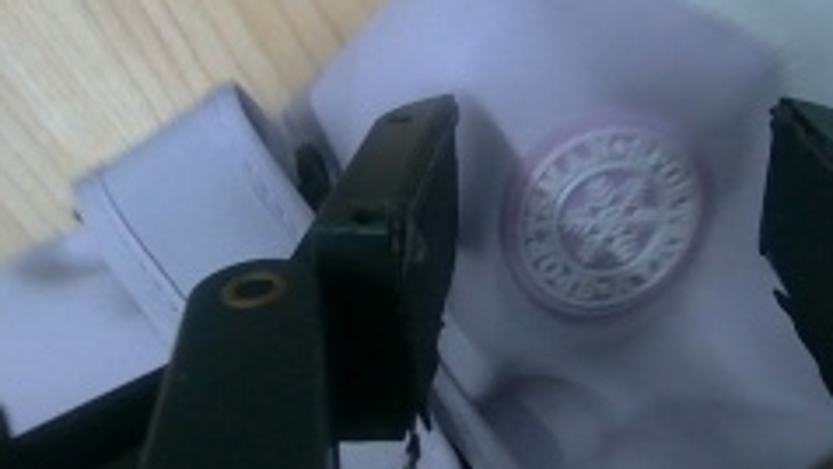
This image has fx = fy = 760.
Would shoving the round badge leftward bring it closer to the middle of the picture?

Yes.

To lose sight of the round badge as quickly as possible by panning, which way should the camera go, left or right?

Left.

